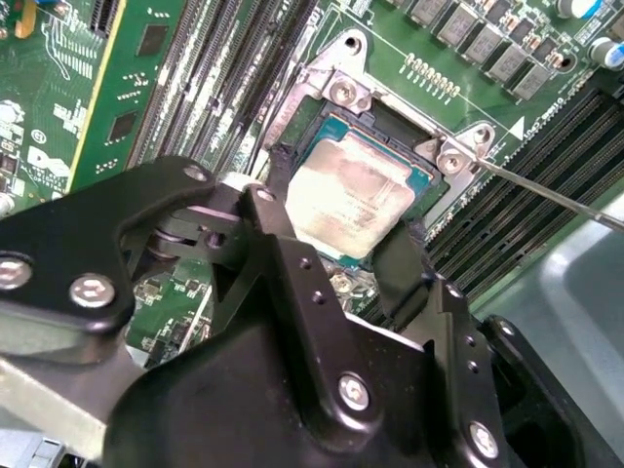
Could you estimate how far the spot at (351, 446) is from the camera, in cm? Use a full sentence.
The scene depth at the spot at (351, 446) is 6 centimetres.
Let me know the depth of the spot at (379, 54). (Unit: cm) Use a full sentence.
The spot at (379, 54) has a depth from the camera of 12 centimetres.
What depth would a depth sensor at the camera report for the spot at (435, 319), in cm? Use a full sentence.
From the lens, the spot at (435, 319) is about 10 centimetres away.
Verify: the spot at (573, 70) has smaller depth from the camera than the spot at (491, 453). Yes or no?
no
